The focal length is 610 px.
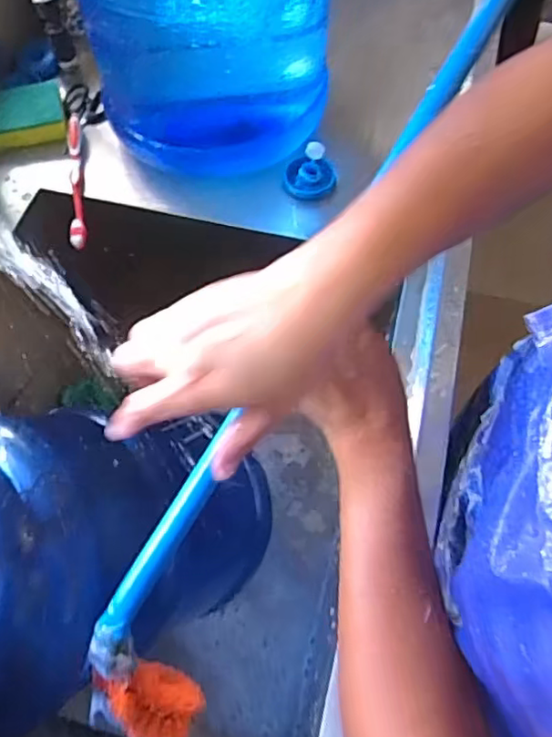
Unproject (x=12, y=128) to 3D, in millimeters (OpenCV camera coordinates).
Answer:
(-306, -278, 682)

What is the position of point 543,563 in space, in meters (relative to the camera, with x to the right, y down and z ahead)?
(0.105, 0.076, 0.252)

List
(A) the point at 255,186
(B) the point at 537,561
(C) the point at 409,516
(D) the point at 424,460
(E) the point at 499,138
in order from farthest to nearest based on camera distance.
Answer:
(A) the point at 255,186, (D) the point at 424,460, (C) the point at 409,516, (E) the point at 499,138, (B) the point at 537,561

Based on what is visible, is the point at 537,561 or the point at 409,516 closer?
the point at 537,561

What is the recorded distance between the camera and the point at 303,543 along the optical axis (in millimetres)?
838

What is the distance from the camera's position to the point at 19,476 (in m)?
0.45

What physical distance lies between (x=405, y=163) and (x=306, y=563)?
24.25 inches

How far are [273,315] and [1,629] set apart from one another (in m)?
0.34

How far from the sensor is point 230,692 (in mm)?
776

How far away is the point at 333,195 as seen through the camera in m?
0.68

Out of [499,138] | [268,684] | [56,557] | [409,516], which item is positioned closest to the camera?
[499,138]

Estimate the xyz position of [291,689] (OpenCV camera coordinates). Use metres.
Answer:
(0.018, 0.388, 0.765)

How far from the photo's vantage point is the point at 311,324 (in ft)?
1.05

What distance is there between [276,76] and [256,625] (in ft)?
2.21

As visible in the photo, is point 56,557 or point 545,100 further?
point 56,557

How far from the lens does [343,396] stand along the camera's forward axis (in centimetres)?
40.5

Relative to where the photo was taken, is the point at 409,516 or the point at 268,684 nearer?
the point at 409,516

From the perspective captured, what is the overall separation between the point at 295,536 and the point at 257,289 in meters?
0.58

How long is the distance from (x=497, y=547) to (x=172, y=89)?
59.6 cm

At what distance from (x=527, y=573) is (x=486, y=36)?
1.233ft

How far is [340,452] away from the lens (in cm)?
41.2

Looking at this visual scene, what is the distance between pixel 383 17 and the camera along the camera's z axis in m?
0.80

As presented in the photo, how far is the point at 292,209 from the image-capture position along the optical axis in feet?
2.18
